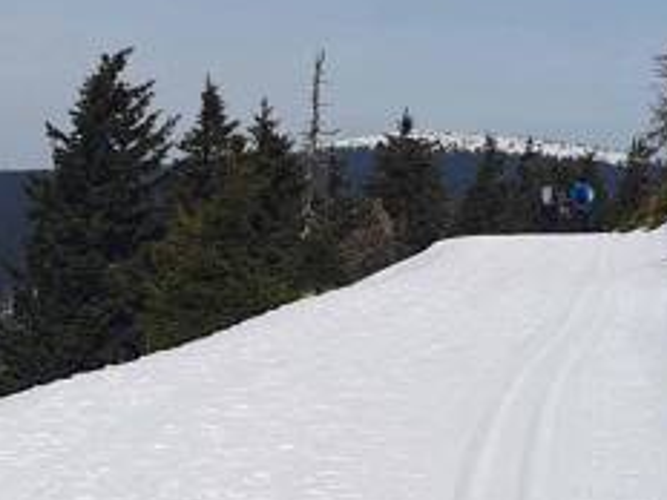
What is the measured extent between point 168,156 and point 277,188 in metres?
7.31

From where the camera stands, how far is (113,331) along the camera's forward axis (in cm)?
4154

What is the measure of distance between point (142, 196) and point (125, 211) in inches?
42.2

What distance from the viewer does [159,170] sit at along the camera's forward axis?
1744 inches

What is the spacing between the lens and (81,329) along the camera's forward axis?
134 feet

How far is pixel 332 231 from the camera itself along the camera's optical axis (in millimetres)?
63246

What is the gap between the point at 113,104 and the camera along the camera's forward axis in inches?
1652

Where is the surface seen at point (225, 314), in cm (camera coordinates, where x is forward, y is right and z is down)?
(3549, -309, 178)

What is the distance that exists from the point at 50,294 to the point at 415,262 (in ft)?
53.1

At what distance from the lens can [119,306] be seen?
1620 inches

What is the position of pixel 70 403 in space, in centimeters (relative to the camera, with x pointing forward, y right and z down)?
(1181, -248, 143)

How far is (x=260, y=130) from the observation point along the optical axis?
5173cm

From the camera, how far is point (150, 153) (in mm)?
43204

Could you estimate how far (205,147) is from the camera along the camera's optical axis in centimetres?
4925

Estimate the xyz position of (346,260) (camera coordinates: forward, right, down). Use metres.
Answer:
(65.51, 0.50, 0.47)
